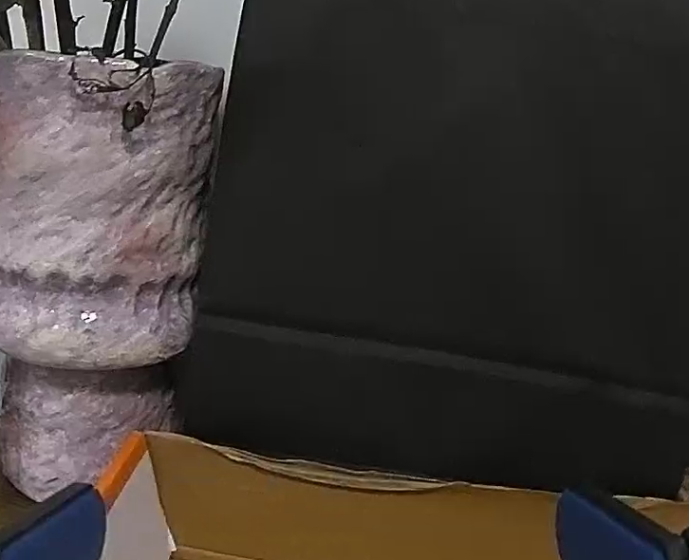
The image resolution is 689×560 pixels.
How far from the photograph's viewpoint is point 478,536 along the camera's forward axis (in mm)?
326

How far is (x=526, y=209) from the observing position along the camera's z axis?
304 mm

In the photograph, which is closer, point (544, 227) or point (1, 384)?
point (544, 227)

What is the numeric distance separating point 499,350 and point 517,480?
68 millimetres

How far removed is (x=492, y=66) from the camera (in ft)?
0.96

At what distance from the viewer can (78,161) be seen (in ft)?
0.97

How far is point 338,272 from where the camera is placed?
317 mm

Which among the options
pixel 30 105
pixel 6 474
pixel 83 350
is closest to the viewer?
pixel 30 105

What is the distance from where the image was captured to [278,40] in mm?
296

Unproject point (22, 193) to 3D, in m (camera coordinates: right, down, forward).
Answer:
(-0.146, -0.041, 0.298)

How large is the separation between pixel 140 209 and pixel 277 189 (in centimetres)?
6.4

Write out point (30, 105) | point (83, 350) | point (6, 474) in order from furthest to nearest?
point (6, 474), point (83, 350), point (30, 105)

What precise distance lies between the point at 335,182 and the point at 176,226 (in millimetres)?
81

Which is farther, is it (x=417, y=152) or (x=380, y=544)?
(x=380, y=544)

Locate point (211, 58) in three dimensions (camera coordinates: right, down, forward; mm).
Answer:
(-80, -135, 410)

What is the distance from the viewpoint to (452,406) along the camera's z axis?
1.065 ft

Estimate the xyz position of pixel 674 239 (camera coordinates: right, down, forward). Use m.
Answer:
(0.150, -0.020, 0.297)

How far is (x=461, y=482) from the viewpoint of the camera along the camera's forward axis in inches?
12.55

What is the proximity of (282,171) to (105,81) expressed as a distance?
0.289 ft

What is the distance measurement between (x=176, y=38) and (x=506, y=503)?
322mm

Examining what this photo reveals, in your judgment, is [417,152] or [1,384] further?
[1,384]

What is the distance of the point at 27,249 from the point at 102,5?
0.613ft

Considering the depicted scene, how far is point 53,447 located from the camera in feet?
1.13
